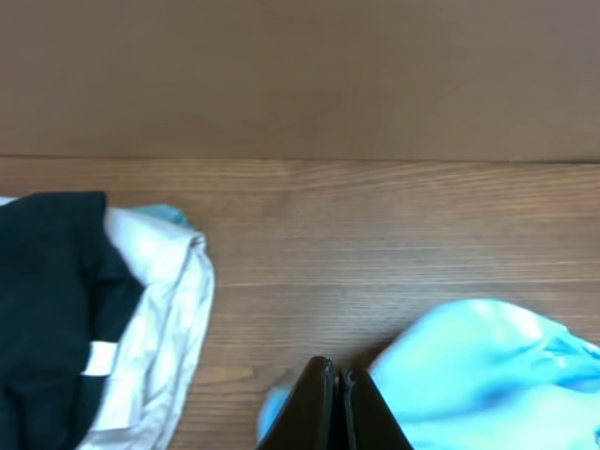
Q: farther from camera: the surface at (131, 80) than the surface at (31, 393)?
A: yes
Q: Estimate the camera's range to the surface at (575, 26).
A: 31.5cm
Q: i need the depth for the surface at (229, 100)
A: 43.2cm
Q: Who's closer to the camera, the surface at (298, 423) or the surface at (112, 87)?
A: the surface at (298, 423)
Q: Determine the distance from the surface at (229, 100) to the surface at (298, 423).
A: 40.3cm
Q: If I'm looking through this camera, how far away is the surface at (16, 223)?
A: 38.2cm
